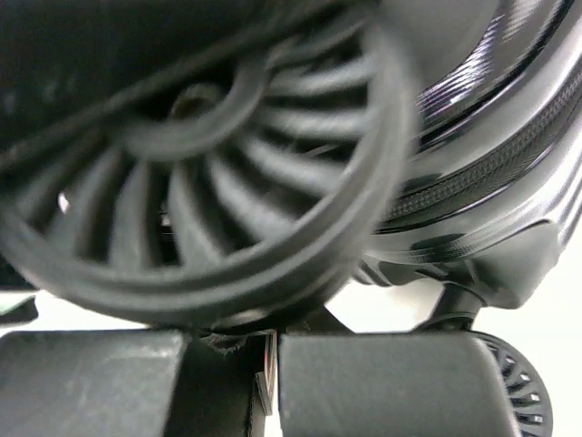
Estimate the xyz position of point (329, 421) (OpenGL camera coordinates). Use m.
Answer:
(0.003, -0.017, -0.028)

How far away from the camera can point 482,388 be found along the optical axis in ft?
0.10

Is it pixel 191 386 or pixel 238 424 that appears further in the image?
pixel 238 424

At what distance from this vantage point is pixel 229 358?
4.2cm

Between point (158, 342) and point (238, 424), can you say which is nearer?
point (158, 342)

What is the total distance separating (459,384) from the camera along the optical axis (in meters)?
0.03

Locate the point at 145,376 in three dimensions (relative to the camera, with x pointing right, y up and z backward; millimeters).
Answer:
(-13, -14, -30)

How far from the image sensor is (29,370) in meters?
0.03

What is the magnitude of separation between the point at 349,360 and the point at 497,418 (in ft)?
0.04

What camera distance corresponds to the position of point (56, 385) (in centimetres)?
3.0

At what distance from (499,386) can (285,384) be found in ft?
0.06

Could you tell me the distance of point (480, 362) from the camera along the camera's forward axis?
3.1 cm

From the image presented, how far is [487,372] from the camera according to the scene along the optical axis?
0.100 feet

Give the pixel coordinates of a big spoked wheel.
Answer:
(209, 164)

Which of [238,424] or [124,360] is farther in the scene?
[238,424]

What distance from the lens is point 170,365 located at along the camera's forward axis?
0.03 metres
